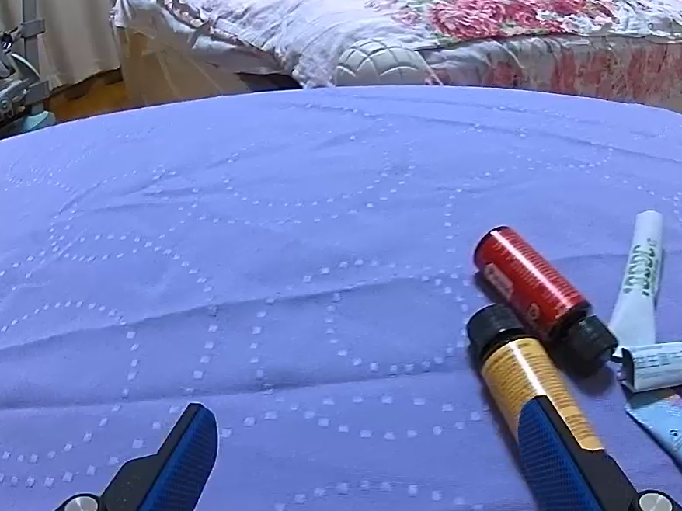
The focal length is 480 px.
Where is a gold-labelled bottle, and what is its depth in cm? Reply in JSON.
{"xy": [516, 369], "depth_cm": 15.0}
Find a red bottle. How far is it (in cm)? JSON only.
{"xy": [513, 267], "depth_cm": 18.8}
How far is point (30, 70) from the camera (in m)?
1.475
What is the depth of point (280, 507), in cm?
13.7
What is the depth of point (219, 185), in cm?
26.7
